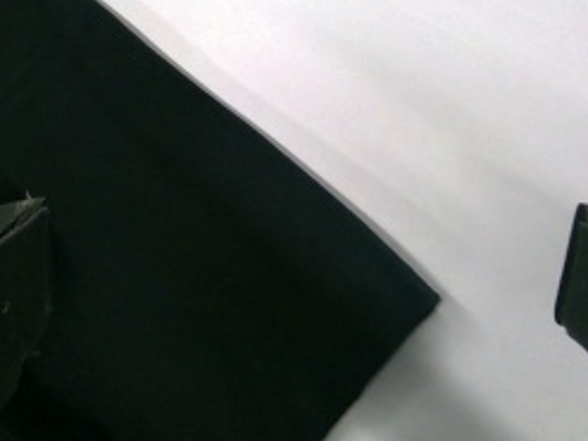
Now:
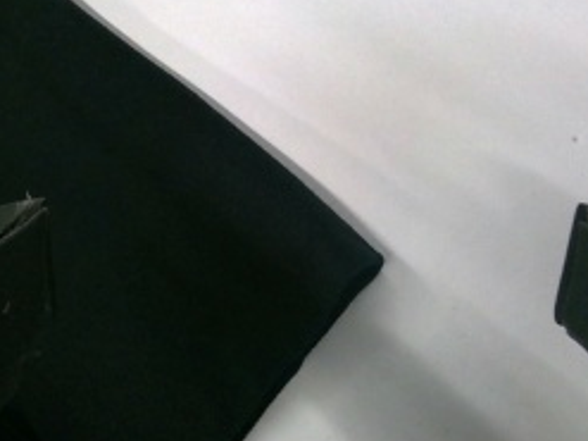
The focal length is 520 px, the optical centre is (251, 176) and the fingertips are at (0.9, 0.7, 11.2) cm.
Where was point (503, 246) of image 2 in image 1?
[548, 289]
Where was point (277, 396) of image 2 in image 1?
[336, 423]
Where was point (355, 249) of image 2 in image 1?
[415, 287]
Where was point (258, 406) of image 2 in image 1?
[322, 430]
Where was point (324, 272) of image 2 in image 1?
[384, 305]
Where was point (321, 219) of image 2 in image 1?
[383, 259]
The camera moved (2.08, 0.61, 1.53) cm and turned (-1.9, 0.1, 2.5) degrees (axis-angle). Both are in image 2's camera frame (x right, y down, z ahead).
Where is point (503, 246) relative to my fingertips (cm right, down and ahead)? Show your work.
In image 1: (548, 289)
Lens distortion: small
Corrected for the turn = (548, 289) rotated by (1.9, -0.1, -2.5) degrees = (549, 258)
Disparity in x = 549 - 503 = 46 px
Pixels from centre = 549 - 251 = 298 px
Depth = (focal length * move right - pixels from centre * move ahead) / disparity = (520 * 2.08 - 298 * 1.53) / 46 = (1081.6 - 455.94) / 46 = 625.66 / 46 = 13.6 cm
Right of the camera = (x - centre x) * depth / focal length = (503 - 251) * 13.6 / 520 = 6.6 cm
Down from the camera = (y - centre y) * depth / focal length = (246 - 176) * 13.6 / 520 = 1.8 cm
From the fingertips = (right, down, depth) - fingertips = (6.6, 1.8, 13.6) - (0.9, 0.7, 11.2) = (5.7, 1.1, 2.4) cm
Would the fingertips close on that exact spot? no
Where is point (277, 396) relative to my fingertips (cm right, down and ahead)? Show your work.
In image 1: (336, 423)
Lens distortion: small
Corrected for the turn = (336, 423) rotated by (1.9, -0.1, -2.5) degrees = (344, 398)
Disparity in x = 344 - 277 = 67 px
Pixels from centre = 344 - 251 = 93 px
Depth = (focal length * move right - pixels from centre * move ahead) / disparity = (520 * 2.08 - 93 * 1.53) / 67 = (1081.6 - 142.29) / 67 = 939.31 / 67 = 14.0 cm
Right of the camera = (x - centre x) * depth / focal length = (277 - 251) * 14.0 / 520 = 0.7 cm
Down from the camera = (y - centre y) * depth / focal length = (396 - 176) * 14.0 / 520 = 5.9 cm
From the fingertips = (right, down, depth) - fingertips = (0.7, 5.9, 14.0) - (0.9, 0.7, 11.2) = (-0.2, 5.2, 2.8) cm
Would the fingertips close on that exact spot? no
